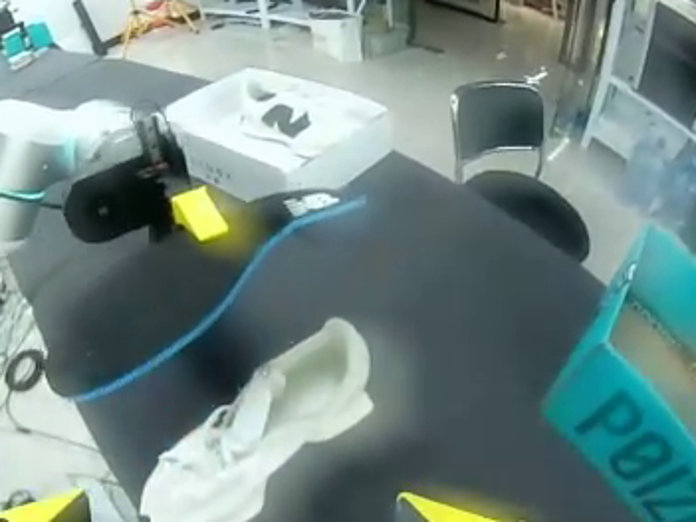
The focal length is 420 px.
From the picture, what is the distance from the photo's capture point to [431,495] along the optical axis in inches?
15.43

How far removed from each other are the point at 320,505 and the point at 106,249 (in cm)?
53.3

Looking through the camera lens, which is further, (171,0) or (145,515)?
(171,0)

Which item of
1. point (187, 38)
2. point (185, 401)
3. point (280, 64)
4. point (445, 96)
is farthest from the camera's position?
point (187, 38)

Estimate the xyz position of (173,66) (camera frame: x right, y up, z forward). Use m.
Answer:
(-1.454, 1.871, 3.347)

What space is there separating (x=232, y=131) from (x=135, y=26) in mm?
4635

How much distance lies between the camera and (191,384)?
466 millimetres

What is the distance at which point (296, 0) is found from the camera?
3.92m

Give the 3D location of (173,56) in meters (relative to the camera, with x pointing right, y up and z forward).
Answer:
(-1.540, 2.098, 3.538)

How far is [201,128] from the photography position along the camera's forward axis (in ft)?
2.71

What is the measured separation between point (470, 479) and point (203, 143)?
2.072ft

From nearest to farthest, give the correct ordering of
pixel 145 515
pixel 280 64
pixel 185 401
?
pixel 145 515 → pixel 185 401 → pixel 280 64

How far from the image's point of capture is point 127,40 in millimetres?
4034

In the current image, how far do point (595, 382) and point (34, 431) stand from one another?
1609mm

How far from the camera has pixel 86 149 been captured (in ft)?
1.18

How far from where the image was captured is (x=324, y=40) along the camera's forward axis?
3.15 m

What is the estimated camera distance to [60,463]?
1.02m

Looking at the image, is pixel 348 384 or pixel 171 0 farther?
pixel 171 0

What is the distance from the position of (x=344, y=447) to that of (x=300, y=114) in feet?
1.94

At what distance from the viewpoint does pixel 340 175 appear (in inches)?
27.41

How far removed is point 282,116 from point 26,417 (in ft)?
4.50

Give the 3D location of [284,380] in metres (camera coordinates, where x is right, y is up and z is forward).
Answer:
(-0.059, -0.112, 0.383)

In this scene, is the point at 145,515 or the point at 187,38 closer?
the point at 145,515
